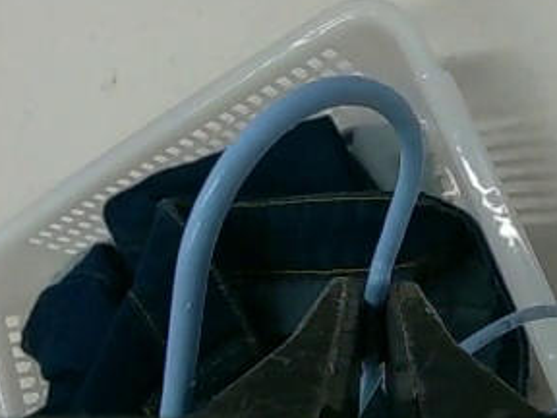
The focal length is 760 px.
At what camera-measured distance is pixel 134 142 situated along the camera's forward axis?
0.462 meters

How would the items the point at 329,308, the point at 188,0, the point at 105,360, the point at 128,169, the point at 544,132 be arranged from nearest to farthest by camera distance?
the point at 329,308
the point at 105,360
the point at 544,132
the point at 128,169
the point at 188,0

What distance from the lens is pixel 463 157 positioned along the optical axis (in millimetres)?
347

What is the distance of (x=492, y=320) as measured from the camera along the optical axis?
36.9 centimetres

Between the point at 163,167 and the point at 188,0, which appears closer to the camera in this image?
the point at 163,167

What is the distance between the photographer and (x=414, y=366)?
9.5 centimetres

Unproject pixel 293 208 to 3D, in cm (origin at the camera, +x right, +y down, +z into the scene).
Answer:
(0.8, -0.1, 38.3)

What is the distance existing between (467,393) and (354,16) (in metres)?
0.320

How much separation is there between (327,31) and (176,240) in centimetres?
13.4

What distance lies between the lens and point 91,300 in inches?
17.62

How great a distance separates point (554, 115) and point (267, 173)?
0.169m

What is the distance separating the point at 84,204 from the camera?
0.485 m

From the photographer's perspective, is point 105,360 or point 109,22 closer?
point 105,360

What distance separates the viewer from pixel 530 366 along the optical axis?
339 millimetres

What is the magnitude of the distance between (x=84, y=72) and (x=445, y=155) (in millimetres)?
375

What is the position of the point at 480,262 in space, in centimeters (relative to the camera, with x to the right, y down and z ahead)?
(10.3, 2.7, 37.8)

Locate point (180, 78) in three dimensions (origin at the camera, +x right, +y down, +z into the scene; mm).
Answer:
(-72, -98, 583)

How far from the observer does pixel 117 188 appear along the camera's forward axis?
47.6 centimetres

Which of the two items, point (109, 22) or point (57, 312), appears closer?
point (57, 312)

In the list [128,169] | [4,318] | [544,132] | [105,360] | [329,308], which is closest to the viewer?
[329,308]

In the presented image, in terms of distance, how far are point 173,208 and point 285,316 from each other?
75 millimetres

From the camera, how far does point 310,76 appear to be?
1.396 feet

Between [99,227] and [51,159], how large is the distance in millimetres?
182
